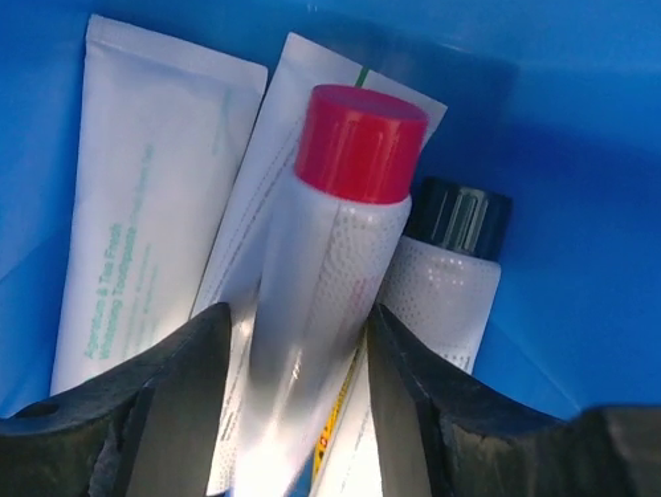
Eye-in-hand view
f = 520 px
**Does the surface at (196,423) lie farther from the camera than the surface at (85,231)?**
no

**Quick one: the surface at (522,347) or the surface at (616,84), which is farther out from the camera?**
the surface at (522,347)

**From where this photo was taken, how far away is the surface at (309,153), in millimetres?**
115 mm

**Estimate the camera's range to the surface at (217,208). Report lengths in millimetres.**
153 mm

